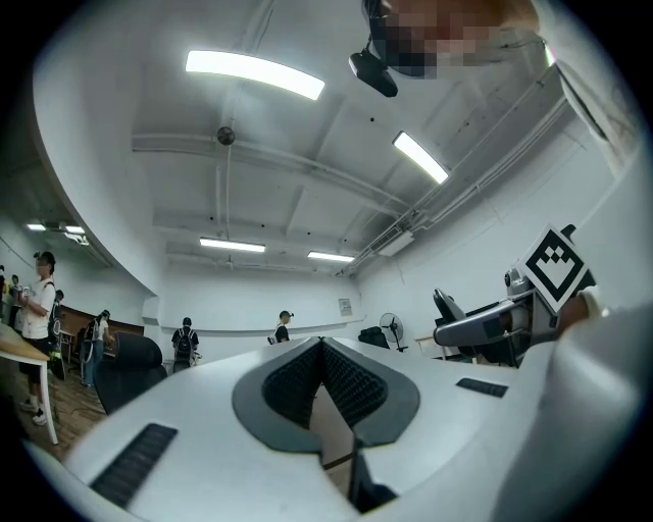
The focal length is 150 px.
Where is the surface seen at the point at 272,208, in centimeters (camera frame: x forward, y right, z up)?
(289.7, -102.7, 104.7)

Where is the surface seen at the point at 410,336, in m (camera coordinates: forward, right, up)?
(3.505, 2.278, -2.021)

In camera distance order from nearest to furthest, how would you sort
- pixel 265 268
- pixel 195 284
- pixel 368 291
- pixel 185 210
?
pixel 185 210 < pixel 195 284 < pixel 265 268 < pixel 368 291

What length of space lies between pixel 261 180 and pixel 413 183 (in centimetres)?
301.6

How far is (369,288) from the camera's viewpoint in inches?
199.37

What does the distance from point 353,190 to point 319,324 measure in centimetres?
366.8

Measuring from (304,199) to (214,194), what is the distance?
165.9 centimetres

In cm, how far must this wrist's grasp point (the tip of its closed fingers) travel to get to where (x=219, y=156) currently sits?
261.6

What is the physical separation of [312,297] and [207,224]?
336.4 cm

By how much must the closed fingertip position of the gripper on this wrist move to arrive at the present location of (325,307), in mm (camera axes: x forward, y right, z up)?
(4554, 42, -1406)

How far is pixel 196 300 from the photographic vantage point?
9.938 feet

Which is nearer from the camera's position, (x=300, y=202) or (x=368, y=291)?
(x=300, y=202)

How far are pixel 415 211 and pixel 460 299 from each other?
2.133 meters

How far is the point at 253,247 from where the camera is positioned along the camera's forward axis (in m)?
2.799

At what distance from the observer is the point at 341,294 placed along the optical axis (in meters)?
5.142

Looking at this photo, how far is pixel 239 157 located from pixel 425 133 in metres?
2.988

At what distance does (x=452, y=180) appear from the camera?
8.566 feet

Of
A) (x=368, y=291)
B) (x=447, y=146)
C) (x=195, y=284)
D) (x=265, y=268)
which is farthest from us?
(x=368, y=291)

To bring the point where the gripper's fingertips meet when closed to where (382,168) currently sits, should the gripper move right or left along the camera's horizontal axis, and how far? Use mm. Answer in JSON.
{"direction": "right", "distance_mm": 1049}

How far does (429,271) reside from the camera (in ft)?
11.025

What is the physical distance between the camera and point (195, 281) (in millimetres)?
3173

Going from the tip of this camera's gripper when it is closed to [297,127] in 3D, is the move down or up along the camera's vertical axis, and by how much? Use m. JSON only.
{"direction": "up", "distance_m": 1.902}

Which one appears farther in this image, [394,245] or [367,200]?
[394,245]

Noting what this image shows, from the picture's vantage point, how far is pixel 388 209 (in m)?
3.112

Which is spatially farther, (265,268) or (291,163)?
(265,268)

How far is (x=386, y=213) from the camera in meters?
3.279

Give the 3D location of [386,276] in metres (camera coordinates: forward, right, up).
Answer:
(4.532, 1.906, -0.498)
